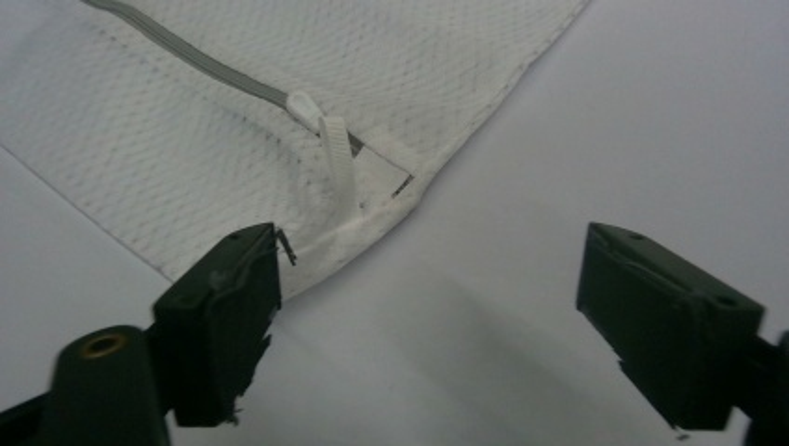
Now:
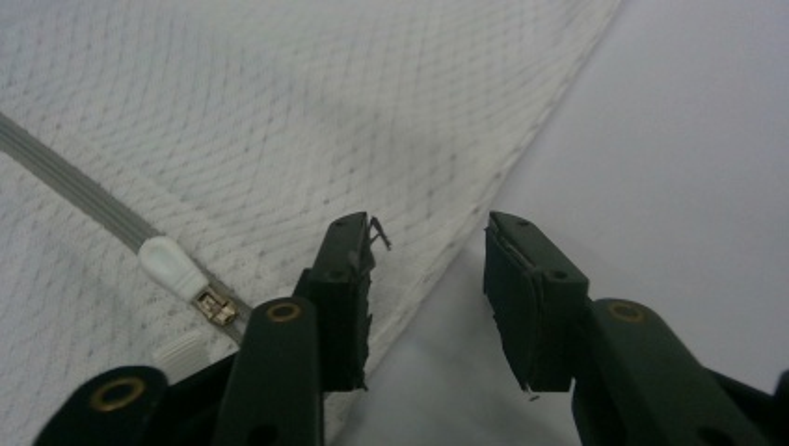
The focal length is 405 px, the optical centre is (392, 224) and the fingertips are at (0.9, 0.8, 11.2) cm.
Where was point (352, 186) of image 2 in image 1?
[420, 75]
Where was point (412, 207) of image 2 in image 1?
[462, 86]
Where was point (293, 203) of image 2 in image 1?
[379, 85]
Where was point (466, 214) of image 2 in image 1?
[499, 89]
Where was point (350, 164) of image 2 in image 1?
[419, 62]
